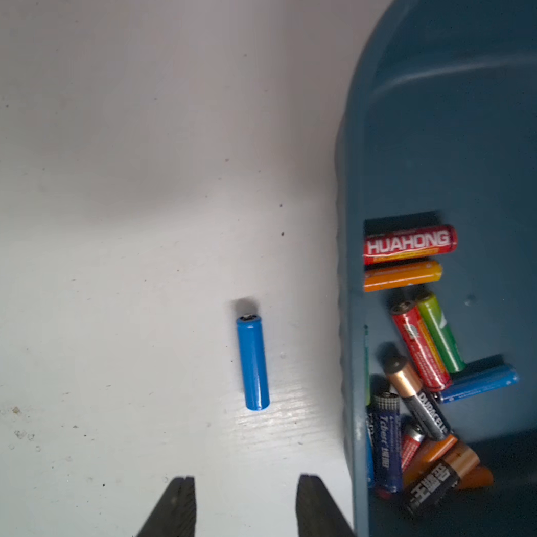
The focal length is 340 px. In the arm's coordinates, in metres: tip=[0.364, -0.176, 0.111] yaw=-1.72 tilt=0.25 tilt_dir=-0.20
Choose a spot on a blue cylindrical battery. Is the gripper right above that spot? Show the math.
Blue cylindrical battery: at (249, 322)
Spot straight below the gripper: (248, 361)
Offset right in the image ≈ 0.000 m
Offset up in the image ≈ 0.019 m
Image right, in the arm's axes = (cos(yaw), sin(yaw)) = (cos(-1.72), sin(-1.72)) = (-0.149, -0.989)
Image up, in the arm's axes = (-sin(yaw), cos(yaw)) = (0.989, -0.149)
Move = offset right × image right + offset up × image up = 0.000 × (-0.149, -0.989) + 0.019 × (0.989, -0.149) = (0.019, -0.003) m
Target = tip + move = (0.364, -0.176) + (0.019, -0.003) = (0.383, -0.179) m
Distance to move = √(0.019² + (-0.003)²) = 0.019 m
Lined up (within 0.02 m)? 0.019 < 0.02, so yes
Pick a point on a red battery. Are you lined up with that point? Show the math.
Red battery: at (413, 329)
Spot straight below the gripper: (248, 361)
Offset right in the image ≈ 0.085 m
Offset up in the image ≈ 0.016 m
Image right, in the arm's axes = (cos(yaw), sin(yaw)) = (cos(-1.72), sin(-1.72)) = (-0.149, -0.989)
Image up, in the arm's axes = (-sin(yaw), cos(yaw)) = (0.989, -0.149)
Move = offset right × image right + offset up × image up = 0.085 × (-0.149, -0.989) + 0.016 × (0.989, -0.149) = (0.003, -0.086) m
Target = tip + move = (0.364, -0.176) + (0.003, -0.086) = (0.367, -0.262) m
Distance to move = √(0.003² + (-0.086)²) = 0.086 m
Lined up (within 0.02 m)? 0.086 ≥ 0.02, so no
